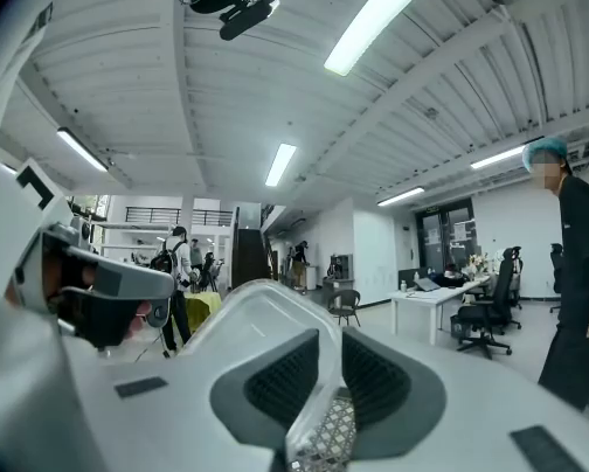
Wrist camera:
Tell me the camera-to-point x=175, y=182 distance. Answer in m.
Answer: 3.67
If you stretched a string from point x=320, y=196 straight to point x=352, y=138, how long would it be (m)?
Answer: 2.50
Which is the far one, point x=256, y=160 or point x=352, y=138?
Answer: point x=256, y=160
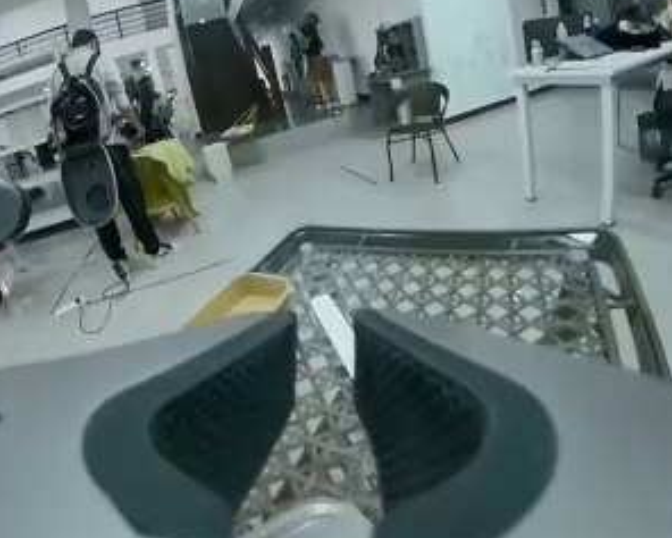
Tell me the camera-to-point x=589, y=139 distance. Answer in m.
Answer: 2.36
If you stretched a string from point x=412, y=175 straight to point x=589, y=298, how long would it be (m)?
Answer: 2.40
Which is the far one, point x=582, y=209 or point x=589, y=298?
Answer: point x=582, y=209
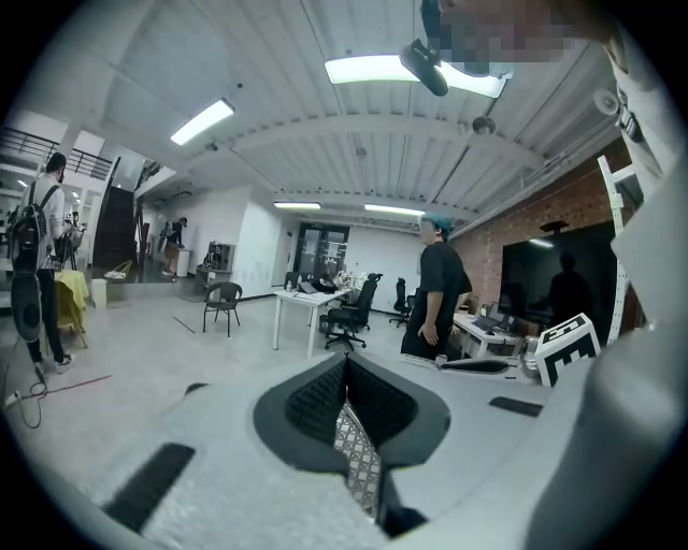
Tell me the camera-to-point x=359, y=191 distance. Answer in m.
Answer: 3.38
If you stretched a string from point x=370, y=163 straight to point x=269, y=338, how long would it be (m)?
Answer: 3.18
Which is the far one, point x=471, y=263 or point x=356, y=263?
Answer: point x=356, y=263
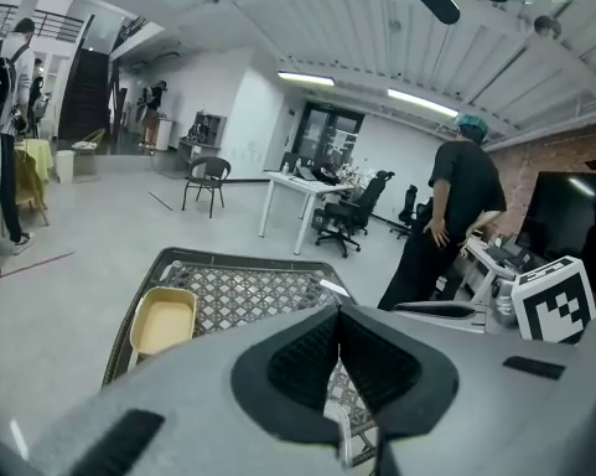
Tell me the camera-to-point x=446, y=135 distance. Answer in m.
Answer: 3.07
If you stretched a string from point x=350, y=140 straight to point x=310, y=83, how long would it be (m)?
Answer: 1.74
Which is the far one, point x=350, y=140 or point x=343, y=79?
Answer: point x=350, y=140
